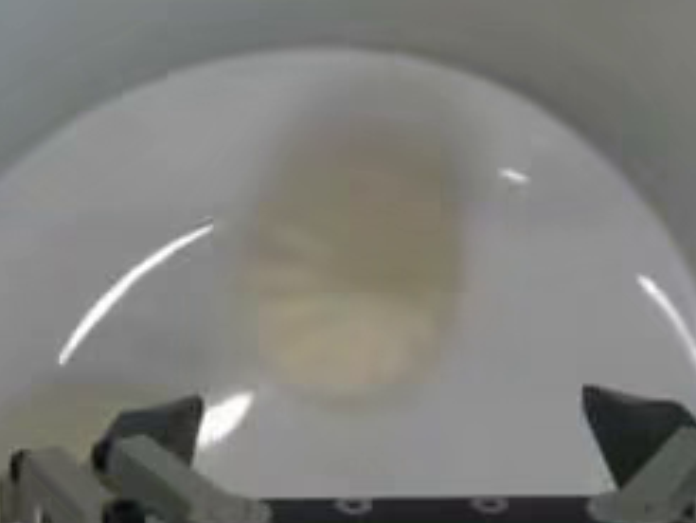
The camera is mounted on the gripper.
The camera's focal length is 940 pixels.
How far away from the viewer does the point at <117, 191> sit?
Approximately 30.1cm

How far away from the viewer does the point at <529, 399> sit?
Approximately 35.4cm

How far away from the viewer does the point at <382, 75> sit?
Approximately 30.9cm

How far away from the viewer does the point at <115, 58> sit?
Approximately 31.3cm

